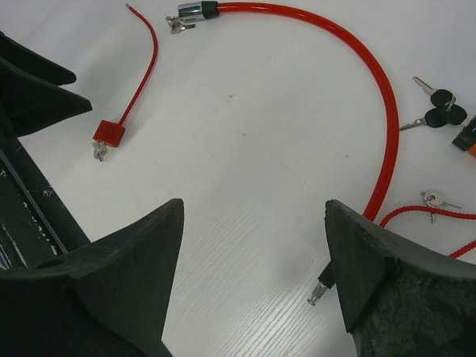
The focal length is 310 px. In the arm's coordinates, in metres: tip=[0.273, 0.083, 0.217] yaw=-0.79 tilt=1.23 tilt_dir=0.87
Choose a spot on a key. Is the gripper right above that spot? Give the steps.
Key: pixel (434, 120)
Spot straight below the gripper: (300, 249)
Error right in the picture ≈ 0.156 m
Error up in the picture ≈ 0.134 m
Picture right, in the arm's axes = (cos(yaw), sin(yaw)) = (cos(-0.79), sin(-0.79)) = (0.704, -0.710)
Picture up, in the arm's axes = (-sin(yaw), cos(yaw)) = (0.710, 0.704)
Move = error right × picture right + error up × picture up = 0.156 × (0.704, -0.710) + 0.134 × (0.710, 0.704) = (0.205, -0.016) m
Target = tip + move = (0.273, 0.083) + (0.205, -0.016) = (0.478, 0.067) m
Distance to move = √(0.205² + (-0.016)²) = 0.206 m
Lined up (within 0.02 m)? 0.206 ≥ 0.02, so no
